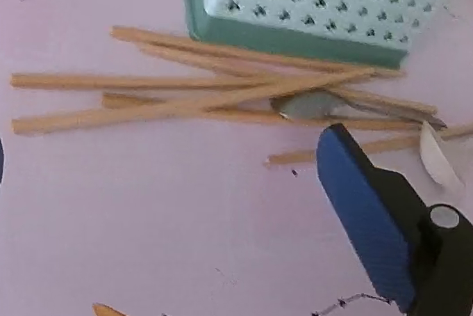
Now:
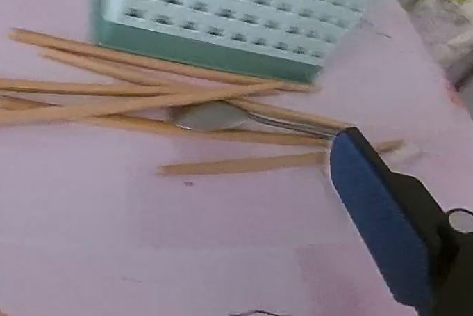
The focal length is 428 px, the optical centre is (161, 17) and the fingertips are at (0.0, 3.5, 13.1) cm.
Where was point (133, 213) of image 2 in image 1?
[244, 204]
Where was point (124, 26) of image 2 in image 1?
[223, 19]
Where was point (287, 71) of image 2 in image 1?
[377, 57]
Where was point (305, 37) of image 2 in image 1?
[394, 23]
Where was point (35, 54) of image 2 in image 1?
[136, 51]
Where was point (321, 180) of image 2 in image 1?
[414, 163]
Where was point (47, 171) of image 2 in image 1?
[158, 167]
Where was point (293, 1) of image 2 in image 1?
out of view
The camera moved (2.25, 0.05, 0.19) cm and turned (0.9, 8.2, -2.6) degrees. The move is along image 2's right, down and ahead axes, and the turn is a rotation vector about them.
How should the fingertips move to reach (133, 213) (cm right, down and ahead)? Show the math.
Same point in image 1: (244, 204)
Lens distortion: too large to triangulate
Depth by eye ~ 19.7 cm
Right of the camera ~ -1.4 cm
Down from the camera ~ 9.7 cm
Offset = (right, down, depth) - fingertips = (-1.4, 9.7, 19.7) - (0.0, 3.5, 13.1) = (-1.4, 6.2, 6.6) cm
Is that point where the fingertips would close? no
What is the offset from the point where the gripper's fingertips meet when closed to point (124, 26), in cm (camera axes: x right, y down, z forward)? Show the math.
Same point in image 1: (223, 19)
Lens distortion: small
Without the rotation = (223, 19) rotated by (-0.9, -8.2, 2.6) degrees = (161, 27)
Disparity in x = 161 - 124 = 37 px
Pixels from centre = 161 - 161 = 0 px
Depth = (focal length * move right - pixels from centre * move ahead) / disparity = (428 * 2.25 - 0 * 0.19) / 37 = (963 - 0) / 37 = 963 / 37 = 26.0 cm
Right of the camera = (x - centre x) * depth / focal length = (124 - 161) * 26.0 / 428 = -2.2 cm
Down from the camera = (y - centre y) * depth / focal length = (26 - 17) * 26.0 / 428 = 0.5 cm
Offset = (right, down, depth) - fingertips = (-2.2, 0.5, 26.0) - (0.0, 3.5, 13.1) = (-2.2, -3.0, 12.9) cm
Is that point where the fingertips would close? no
